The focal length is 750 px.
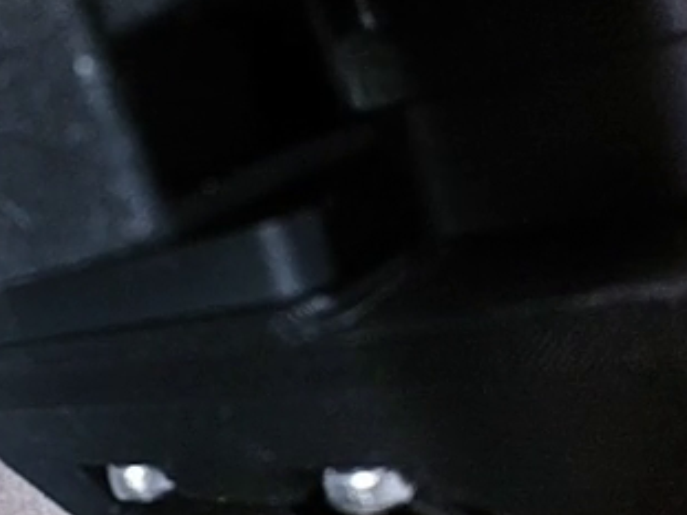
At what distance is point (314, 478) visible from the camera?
0.152 feet

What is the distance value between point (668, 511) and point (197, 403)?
0.029 m

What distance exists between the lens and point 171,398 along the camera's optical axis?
0.047 m

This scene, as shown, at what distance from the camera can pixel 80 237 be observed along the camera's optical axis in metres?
0.033

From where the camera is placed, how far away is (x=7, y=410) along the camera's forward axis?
57 mm

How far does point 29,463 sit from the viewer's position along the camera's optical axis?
0.061m

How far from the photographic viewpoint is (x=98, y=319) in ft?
0.152

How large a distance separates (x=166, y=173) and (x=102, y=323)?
0.019 meters

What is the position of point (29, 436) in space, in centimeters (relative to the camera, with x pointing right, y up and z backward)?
(-2.6, -1.5, -5.8)

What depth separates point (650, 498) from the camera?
3.7 centimetres

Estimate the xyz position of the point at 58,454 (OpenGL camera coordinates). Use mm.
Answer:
(-24, -16, -58)

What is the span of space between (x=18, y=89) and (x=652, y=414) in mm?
33

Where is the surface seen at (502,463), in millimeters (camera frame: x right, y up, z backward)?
(9, -11, -39)

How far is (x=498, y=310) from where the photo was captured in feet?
0.116

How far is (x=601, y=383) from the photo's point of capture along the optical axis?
0.034m

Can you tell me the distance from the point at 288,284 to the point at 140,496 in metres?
0.031
